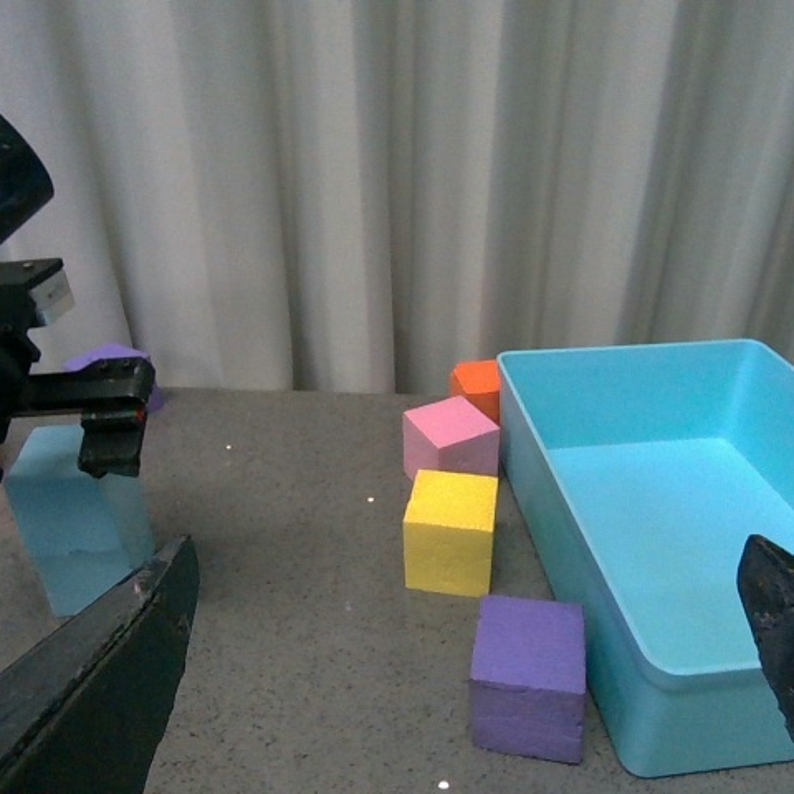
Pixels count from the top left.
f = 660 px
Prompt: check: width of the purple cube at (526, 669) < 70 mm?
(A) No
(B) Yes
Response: B

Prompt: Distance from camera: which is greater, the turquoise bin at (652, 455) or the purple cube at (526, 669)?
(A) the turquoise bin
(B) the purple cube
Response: A

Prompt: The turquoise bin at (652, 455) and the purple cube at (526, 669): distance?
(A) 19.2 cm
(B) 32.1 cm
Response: B

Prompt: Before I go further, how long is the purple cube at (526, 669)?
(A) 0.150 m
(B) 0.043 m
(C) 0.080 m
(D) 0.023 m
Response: C

